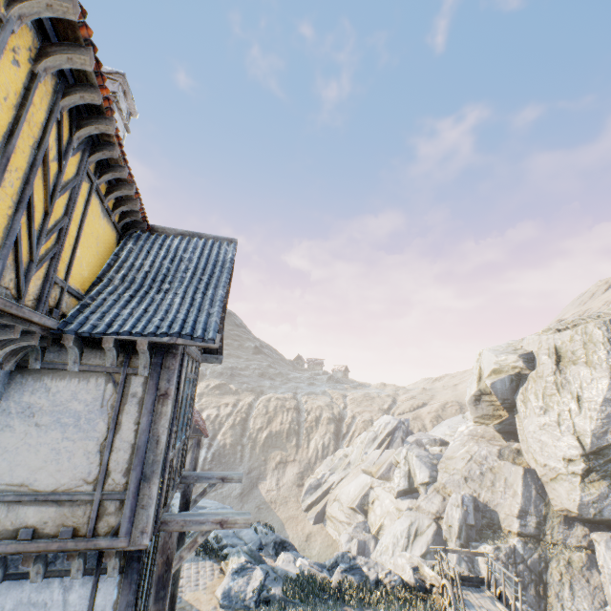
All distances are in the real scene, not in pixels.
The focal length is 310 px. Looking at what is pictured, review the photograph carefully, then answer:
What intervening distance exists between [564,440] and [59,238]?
3140cm

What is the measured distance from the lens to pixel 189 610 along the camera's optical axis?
8797mm

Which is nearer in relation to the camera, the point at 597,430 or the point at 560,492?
the point at 597,430

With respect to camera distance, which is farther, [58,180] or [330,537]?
[330,537]

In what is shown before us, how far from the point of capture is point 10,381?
4.56 m

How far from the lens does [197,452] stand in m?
19.2

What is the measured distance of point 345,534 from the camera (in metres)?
30.4

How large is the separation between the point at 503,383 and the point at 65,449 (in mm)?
34825

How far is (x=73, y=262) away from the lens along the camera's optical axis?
4.64 m

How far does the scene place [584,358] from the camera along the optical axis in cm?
2402

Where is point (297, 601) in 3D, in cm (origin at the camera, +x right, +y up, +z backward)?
(-24, -879, -905)

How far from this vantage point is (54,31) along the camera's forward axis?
10.9 ft

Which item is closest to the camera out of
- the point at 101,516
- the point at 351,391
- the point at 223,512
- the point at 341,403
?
the point at 101,516

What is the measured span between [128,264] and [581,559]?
104 feet

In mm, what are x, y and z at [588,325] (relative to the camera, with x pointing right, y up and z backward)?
(22990, -1590, -24812)

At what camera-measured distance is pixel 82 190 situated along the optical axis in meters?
4.69

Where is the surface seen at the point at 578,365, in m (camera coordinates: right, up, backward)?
(21.57, -4.72, -24.17)

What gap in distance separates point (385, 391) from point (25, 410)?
77.5 m

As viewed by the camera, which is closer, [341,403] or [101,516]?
[101,516]

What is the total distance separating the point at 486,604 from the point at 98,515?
1052 cm

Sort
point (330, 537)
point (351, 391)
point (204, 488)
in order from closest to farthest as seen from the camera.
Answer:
point (204, 488) → point (330, 537) → point (351, 391)

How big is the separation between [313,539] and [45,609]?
110 ft

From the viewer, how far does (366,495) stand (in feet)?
110
